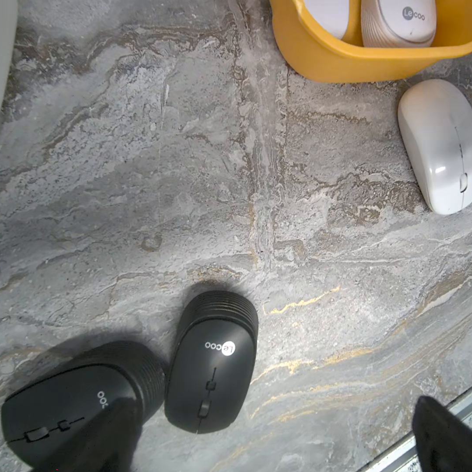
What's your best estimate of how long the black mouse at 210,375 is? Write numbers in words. Ten centimetres
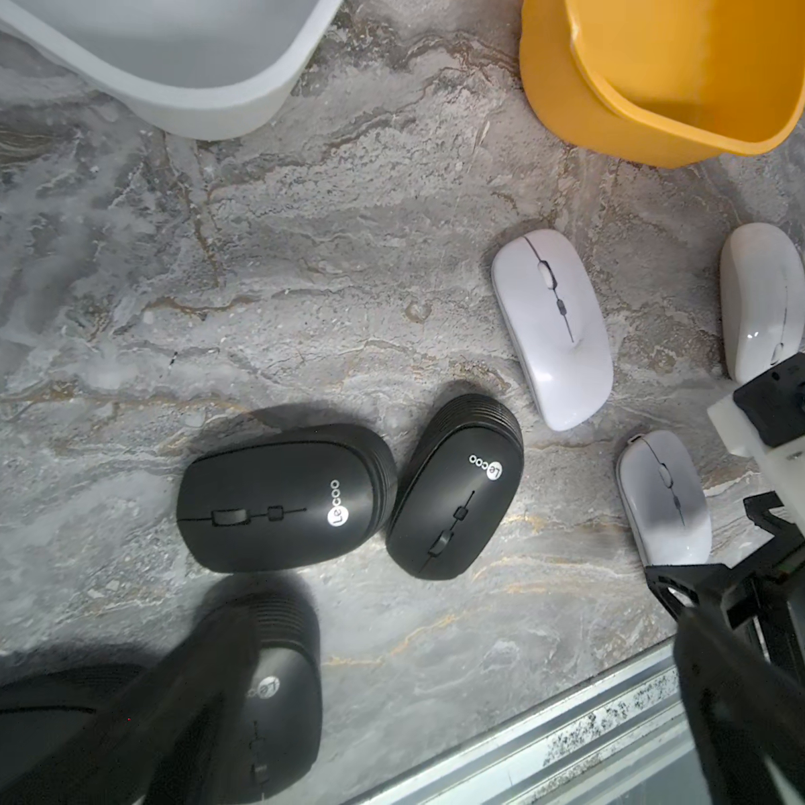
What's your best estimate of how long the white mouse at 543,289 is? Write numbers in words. Eleven centimetres
